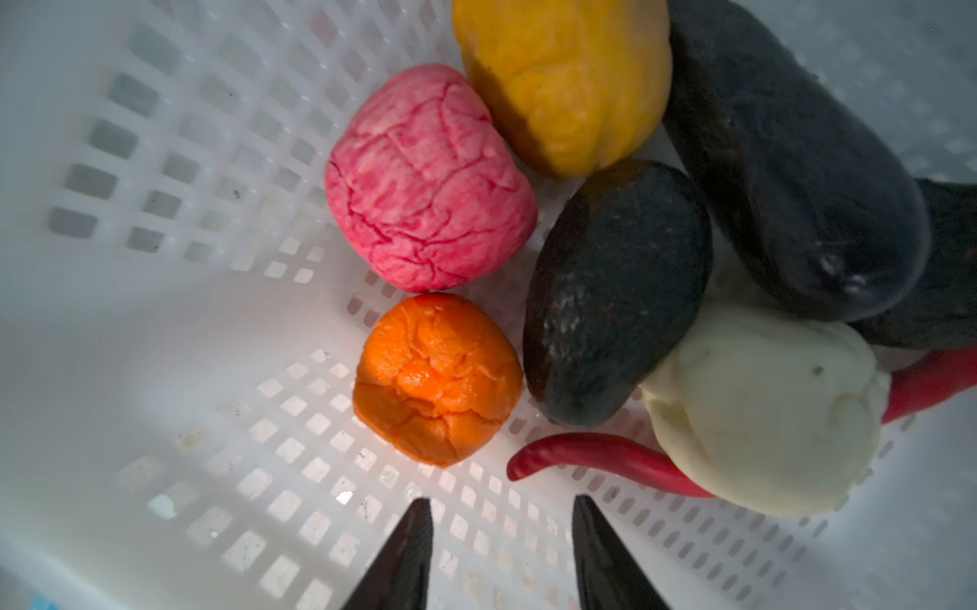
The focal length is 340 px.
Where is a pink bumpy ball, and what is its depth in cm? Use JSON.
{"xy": [429, 193], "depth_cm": 9.8}
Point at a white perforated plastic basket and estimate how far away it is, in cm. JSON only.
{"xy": [127, 179], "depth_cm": 8.1}
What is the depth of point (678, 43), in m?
0.111
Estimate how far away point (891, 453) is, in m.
0.170
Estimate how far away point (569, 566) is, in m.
0.171
